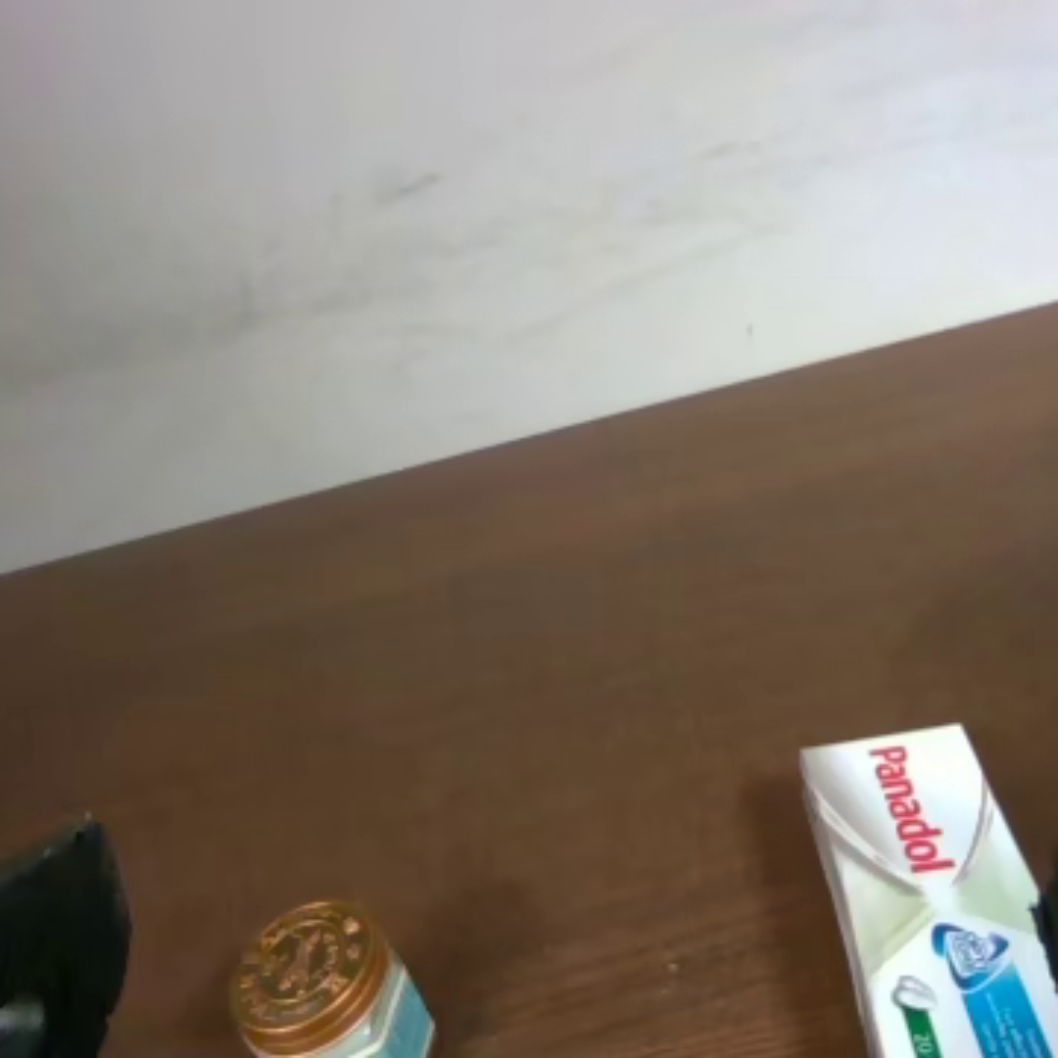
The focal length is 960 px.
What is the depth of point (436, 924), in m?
0.31
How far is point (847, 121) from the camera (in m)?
0.56
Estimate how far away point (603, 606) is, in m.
0.45
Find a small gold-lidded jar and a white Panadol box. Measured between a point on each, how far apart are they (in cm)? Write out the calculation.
Small gold-lidded jar: pixel (327, 985), depth ≈ 23.4 cm
White Panadol box: pixel (941, 900), depth ≈ 24.2 cm
Gap in the image plane ≈ 15.6 cm
Depth gap = 24.2 − 23.4 = 0.8 cm
Straight-line distance = √(gap in the image plane² + depth gap²) = √(15.6² + 0.8²) = 15.6 cm
